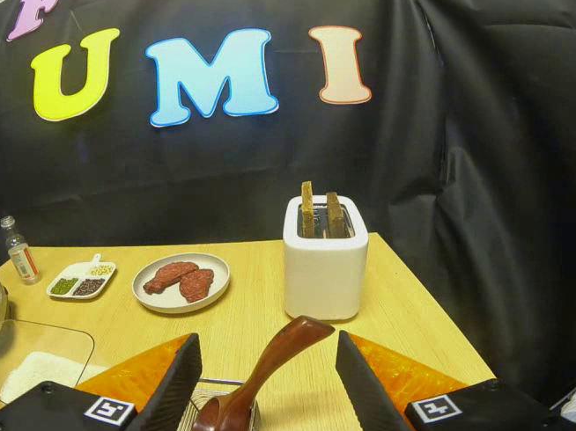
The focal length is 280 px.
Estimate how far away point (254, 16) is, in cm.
63.0
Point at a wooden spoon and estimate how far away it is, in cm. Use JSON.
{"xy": [257, 383], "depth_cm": 18.7}
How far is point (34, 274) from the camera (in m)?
0.554
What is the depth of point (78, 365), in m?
0.321
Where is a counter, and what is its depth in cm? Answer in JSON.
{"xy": [407, 311], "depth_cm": 40.5}
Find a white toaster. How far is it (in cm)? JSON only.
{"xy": [325, 264], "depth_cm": 37.4}
